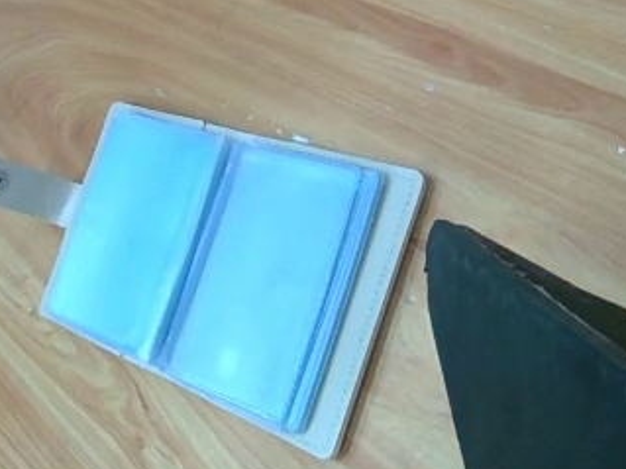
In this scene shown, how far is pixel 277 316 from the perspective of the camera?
309 mm

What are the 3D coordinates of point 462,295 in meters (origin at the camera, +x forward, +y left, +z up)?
(0.137, -0.022, -0.009)

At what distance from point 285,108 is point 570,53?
0.108 metres

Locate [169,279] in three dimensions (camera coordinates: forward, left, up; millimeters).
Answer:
(338, 58, -18)

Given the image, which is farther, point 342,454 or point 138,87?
point 138,87

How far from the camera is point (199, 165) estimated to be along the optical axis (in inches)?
13.51

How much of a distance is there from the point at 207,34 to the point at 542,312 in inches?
11.37

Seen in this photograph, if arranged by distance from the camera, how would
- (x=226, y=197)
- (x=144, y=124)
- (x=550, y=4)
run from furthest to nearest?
1. (x=144, y=124)
2. (x=226, y=197)
3. (x=550, y=4)

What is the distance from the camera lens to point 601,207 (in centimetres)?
27.9

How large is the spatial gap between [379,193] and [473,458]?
178 mm

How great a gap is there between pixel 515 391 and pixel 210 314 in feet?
0.705

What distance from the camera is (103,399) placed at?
1.156 feet

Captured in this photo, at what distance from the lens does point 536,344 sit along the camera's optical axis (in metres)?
0.111

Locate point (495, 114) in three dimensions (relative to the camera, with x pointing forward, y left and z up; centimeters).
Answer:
(30.0, -6.1, 4.2)

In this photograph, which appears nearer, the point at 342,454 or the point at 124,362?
the point at 342,454

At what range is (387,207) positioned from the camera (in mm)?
306

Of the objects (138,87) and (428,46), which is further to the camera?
(138,87)

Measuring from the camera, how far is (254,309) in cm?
31.5

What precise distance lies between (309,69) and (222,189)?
60 mm

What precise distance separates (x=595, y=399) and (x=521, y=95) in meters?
0.215

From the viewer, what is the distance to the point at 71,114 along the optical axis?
15.69 inches

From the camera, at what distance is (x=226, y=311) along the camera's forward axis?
0.320 metres

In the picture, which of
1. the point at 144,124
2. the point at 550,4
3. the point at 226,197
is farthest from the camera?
the point at 144,124
